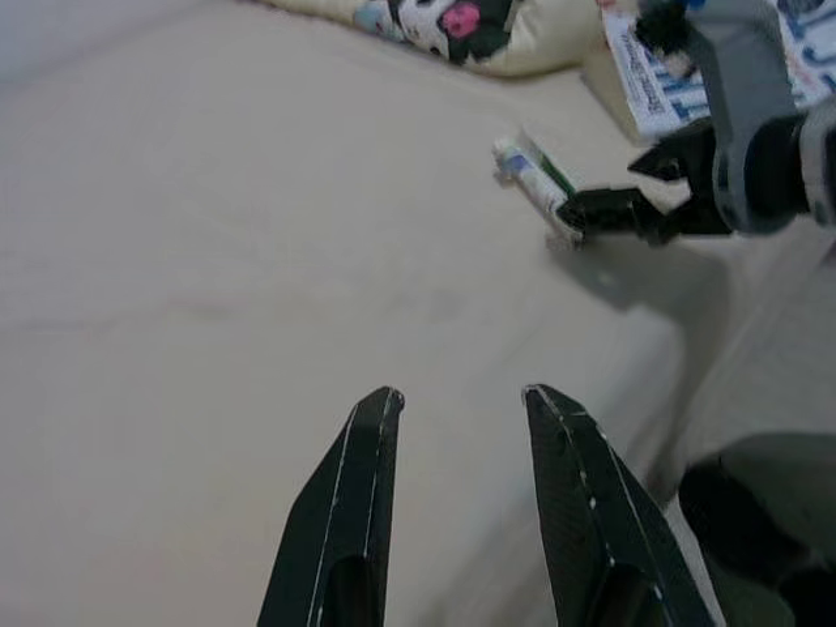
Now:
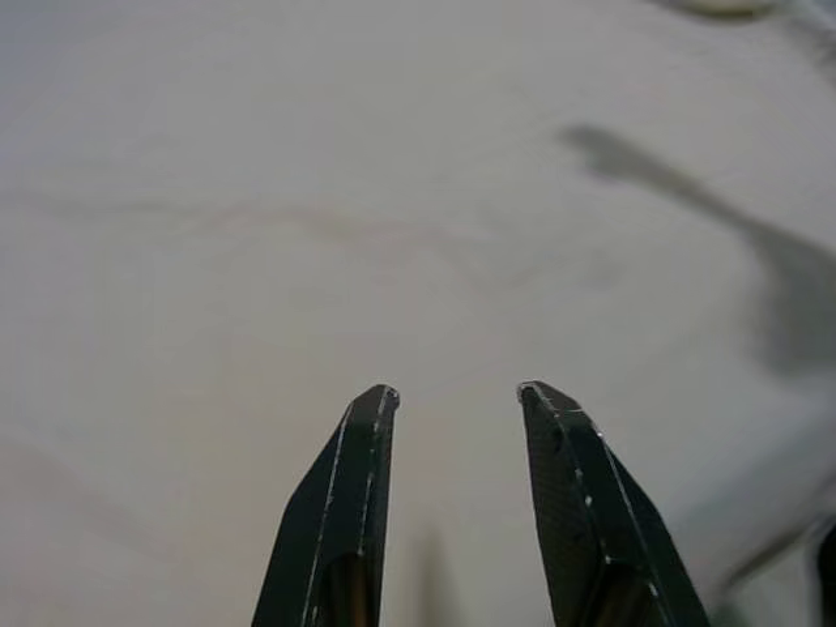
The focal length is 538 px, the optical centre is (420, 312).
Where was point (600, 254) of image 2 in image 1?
[452, 283]
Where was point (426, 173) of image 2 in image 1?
[299, 241]
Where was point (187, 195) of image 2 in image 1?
[80, 300]
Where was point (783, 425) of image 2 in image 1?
[608, 390]
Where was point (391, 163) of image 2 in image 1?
[267, 239]
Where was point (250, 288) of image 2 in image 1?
[152, 373]
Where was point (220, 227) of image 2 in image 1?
[116, 324]
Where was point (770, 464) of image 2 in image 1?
[603, 423]
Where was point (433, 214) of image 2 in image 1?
[309, 277]
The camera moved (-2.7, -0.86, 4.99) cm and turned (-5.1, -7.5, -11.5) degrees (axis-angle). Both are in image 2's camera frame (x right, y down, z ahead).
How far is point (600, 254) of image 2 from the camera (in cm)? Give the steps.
In image 1: (452, 283)
Lens distortion: small
Without the rotation = (452, 283) rotated by (5.1, 7.5, 11.5) degrees = (534, 248)
Parallax in x = 534 - 600 = -66 px
Pixels from centre = 534 - 420 = 114 px
Depth = (focal length · move right - pixels from centre · move ahead) / parallax = (538 · (-2.7) - 114 · 4.99) / (-66) = (-1452.6 - 568.86) / (-66) = -2021.46 / (-66) = 30.6 cm
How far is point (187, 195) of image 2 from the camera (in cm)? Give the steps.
In image 1: (80, 300)
Lens distortion: small
Without the rotation = (80, 300) rotated by (5.1, 7.5, 11.5) degrees = (181, 198)
Parallax in x = 181 - 187 = -6 px, too small to triangulate
Depth ≈ 37.1 cm
